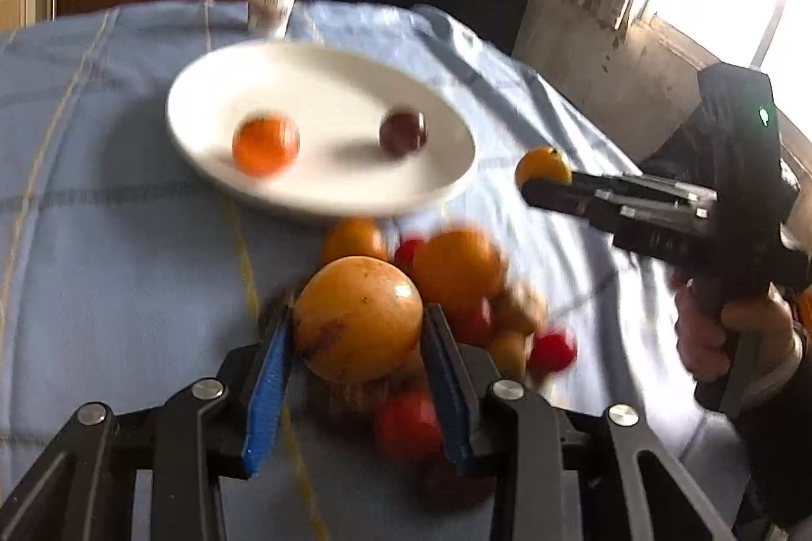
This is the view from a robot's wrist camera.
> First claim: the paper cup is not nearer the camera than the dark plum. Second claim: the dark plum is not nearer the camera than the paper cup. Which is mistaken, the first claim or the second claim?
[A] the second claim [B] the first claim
A
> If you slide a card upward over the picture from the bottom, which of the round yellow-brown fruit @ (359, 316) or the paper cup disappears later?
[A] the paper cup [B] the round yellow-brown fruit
A
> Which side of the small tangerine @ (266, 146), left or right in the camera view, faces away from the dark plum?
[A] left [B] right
A
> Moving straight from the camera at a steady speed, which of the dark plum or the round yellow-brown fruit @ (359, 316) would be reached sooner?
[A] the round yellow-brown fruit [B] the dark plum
A
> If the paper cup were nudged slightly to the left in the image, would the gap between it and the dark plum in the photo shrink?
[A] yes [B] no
B
